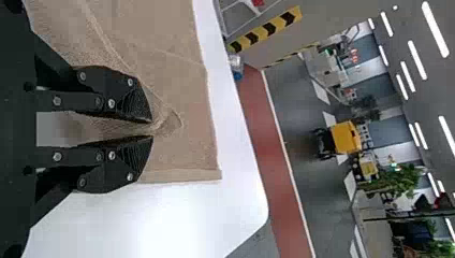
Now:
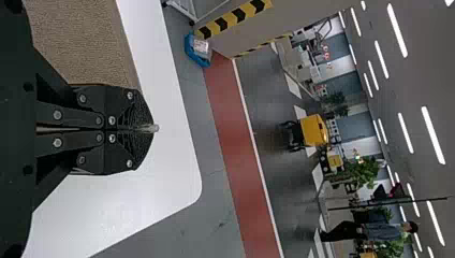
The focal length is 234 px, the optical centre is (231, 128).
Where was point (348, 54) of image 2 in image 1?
[378, 55]
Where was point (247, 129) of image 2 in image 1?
[278, 138]
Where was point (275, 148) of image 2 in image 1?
[305, 157]
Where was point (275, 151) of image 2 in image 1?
[306, 159]
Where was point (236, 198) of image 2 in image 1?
[271, 208]
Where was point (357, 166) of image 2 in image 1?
[394, 173]
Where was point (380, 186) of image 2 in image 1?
[422, 196]
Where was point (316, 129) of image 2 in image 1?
[348, 137]
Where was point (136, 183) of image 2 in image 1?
[224, 205]
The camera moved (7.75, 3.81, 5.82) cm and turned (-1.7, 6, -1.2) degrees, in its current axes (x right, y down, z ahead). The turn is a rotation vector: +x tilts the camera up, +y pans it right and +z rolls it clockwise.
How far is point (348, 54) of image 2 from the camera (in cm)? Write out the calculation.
Match in image 1: (378, 55)
Lens distortion: small
With the camera's turn undone = (378, 55) rotated by (1.7, -6, 1.2) degrees = (348, 54)
Shift in x = 348 − 348 = 0 px, too small to triangulate
Depth ≈ 1301.2 cm
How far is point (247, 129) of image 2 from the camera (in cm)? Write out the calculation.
Match in image 1: (278, 138)
Lens distortion: small
With the camera's turn undone = (278, 138) rotated by (1.7, -6, 1.2) degrees = (253, 132)
Shift in x = 253 − 247 = 6 px, too small to triangulate
Depth ≈ 293.6 cm
